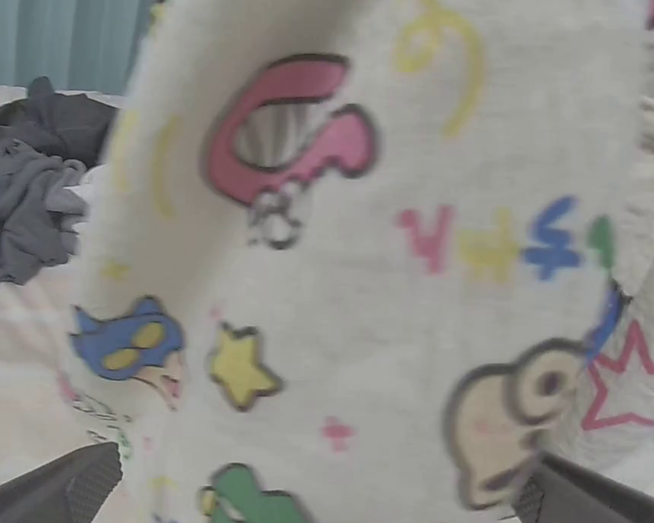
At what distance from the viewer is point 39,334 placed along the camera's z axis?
27.5 cm

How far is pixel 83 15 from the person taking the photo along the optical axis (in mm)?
1030

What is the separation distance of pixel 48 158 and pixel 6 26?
111.7 centimetres

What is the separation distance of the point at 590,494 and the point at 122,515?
244 millimetres

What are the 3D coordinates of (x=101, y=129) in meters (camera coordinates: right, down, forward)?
(-0.299, -0.175, 0.457)

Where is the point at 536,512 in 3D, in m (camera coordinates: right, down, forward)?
(0.046, 0.054, 0.072)

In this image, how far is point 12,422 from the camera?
208 mm

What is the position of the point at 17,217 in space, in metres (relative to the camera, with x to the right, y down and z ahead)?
(-0.300, -0.042, 0.314)

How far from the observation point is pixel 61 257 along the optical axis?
14.02 inches

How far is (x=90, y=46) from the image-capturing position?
1.100 metres

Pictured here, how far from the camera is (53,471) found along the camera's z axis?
2.58 inches

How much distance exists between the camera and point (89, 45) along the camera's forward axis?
1.096 metres

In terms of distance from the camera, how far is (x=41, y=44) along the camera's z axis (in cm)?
100.7

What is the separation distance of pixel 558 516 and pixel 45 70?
5.190 feet

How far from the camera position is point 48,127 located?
1.376ft
